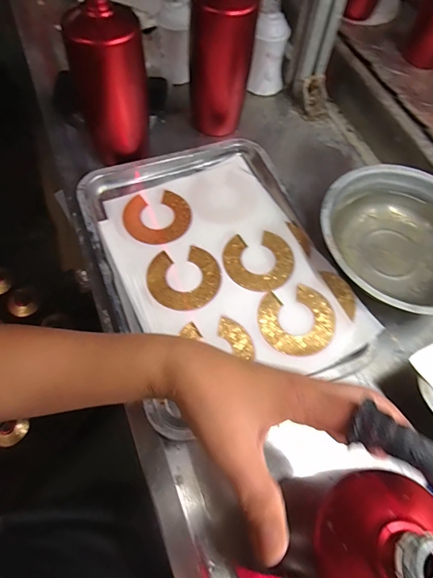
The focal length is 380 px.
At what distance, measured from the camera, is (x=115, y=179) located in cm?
48.8

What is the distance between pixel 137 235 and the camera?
46.1 cm

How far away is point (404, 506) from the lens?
19.6cm

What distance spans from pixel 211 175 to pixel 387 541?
43.4 centimetres

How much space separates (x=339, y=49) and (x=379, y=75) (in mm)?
77

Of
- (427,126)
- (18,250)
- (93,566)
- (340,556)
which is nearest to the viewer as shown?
(340,556)

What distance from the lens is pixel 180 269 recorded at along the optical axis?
44.0 centimetres

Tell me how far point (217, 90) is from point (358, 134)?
27.0 cm

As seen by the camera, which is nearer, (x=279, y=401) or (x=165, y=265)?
(x=279, y=401)

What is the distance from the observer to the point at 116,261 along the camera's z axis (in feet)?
1.417

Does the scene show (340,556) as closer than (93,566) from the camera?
Yes

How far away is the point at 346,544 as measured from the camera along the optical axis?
19.0cm

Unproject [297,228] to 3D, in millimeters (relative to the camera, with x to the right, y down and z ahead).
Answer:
(101, -75, 474)

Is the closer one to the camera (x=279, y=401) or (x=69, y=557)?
(x=279, y=401)

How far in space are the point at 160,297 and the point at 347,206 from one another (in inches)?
10.33

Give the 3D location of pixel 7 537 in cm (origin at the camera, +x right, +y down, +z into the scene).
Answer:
(-20.9, 24.8, 37.9)

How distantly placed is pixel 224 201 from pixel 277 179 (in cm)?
8.1

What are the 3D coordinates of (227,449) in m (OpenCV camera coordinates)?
(0.006, 0.088, 0.208)

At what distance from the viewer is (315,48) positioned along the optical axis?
542mm

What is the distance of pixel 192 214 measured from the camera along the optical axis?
0.479 metres

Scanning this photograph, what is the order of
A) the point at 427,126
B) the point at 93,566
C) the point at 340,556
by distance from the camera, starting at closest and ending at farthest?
the point at 340,556 < the point at 93,566 < the point at 427,126

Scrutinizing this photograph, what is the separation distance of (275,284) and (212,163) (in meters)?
0.195

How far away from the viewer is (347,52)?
0.612 meters
